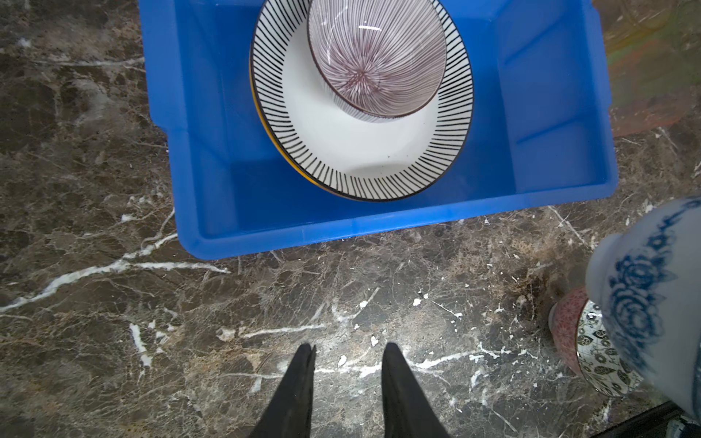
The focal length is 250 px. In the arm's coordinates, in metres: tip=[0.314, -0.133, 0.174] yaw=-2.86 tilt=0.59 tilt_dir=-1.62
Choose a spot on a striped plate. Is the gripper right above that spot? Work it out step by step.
Striped plate: at (371, 161)
Going straight down, the gripper lands at: (311, 286)
Error right in the picture ≈ 0.054 m
Error up in the picture ≈ 0.117 m
Picture right, in the arm's axes = (cos(yaw), sin(yaw)) = (cos(-2.86), sin(-2.86)) = (-0.961, -0.278)
Picture up, in the arm's axes = (-sin(yaw), cos(yaw)) = (0.278, -0.961)
Move = error right × picture right + error up × picture up = 0.054 × (-0.961, -0.278) + 0.117 × (0.278, -0.961) = (-0.019, -0.127) m
Target = tip + move = (0.314, -0.133) + (-0.019, -0.127) = (0.295, -0.260) m
Length of the move = √((-0.019)² + (-0.127)²) = 0.128 m
Lined up (within 0.02 m)? 0.128 ≥ 0.02, so no
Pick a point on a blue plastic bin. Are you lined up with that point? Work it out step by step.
Blue plastic bin: at (536, 157)
Going straight down, the gripper lands at: (311, 286)
Error right in the picture ≈ 0.253 m
Error up in the picture ≈ 0.133 m
Picture right, in the arm's axes = (cos(yaw), sin(yaw)) = (cos(-2.86), sin(-2.86)) = (-0.961, -0.278)
Picture up, in the arm's axes = (-sin(yaw), cos(yaw)) = (0.278, -0.961)
Move = error right × picture right + error up × picture up = 0.253 × (-0.961, -0.278) + 0.133 × (0.278, -0.961) = (-0.206, -0.198) m
Target = tip + move = (0.314, -0.133) + (-0.206, -0.198) = (0.108, -0.331) m
Length of the move = √((-0.206)² + (-0.198)²) = 0.286 m
Lined up (within 0.02 m)? 0.286 ≥ 0.02, so no
